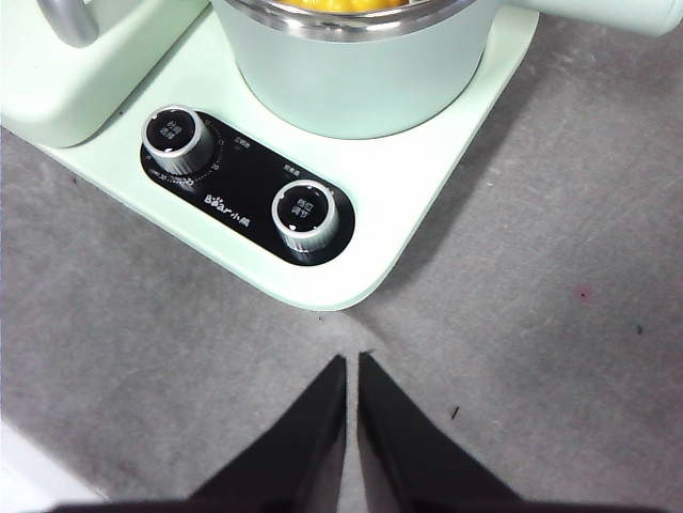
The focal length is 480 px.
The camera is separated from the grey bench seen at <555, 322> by 296 millimeters.
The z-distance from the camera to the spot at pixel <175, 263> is 319 millimeters.
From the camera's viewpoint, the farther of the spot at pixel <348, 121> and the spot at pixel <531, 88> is the spot at pixel <531, 88>.
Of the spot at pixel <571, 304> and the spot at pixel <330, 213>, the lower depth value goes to the spot at pixel <330, 213>.
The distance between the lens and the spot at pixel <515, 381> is 286 millimeters.
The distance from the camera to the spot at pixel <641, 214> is 314 millimeters.
